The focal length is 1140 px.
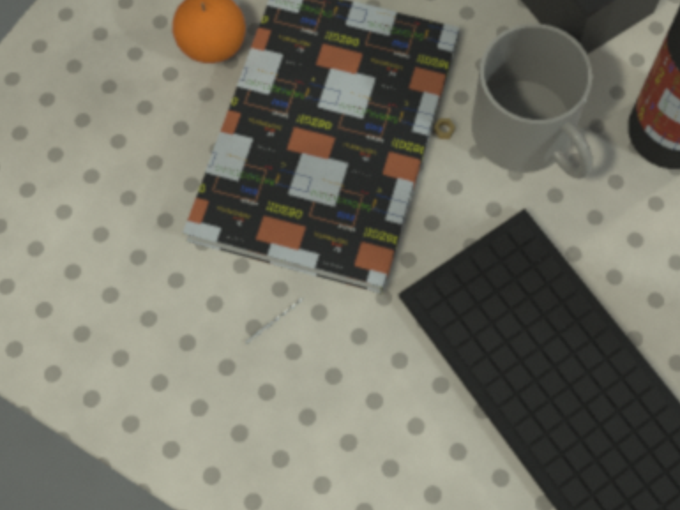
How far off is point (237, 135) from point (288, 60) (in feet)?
0.270

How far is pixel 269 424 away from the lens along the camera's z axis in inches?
36.00

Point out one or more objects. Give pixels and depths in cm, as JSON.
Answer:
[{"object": "keyboard", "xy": [581, 408], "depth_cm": 89.5}, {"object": "book", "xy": [324, 138], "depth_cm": 97.1}, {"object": "mug", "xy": [532, 90], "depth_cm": 99.7}]

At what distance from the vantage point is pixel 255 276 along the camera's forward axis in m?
0.955

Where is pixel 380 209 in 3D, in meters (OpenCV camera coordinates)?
(0.034, -0.038, 0.948)

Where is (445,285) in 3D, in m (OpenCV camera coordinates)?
(0.086, 0.024, 0.929)

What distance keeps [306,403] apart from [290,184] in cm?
18.2

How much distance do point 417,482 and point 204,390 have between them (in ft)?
0.606

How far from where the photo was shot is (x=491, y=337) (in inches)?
35.94

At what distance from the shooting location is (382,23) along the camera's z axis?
100.5 centimetres

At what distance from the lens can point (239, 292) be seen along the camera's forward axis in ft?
3.120

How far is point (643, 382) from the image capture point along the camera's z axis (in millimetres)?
897

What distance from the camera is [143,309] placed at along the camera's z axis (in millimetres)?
949

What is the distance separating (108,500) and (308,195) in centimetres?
89.8

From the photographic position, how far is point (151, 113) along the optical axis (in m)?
1.007
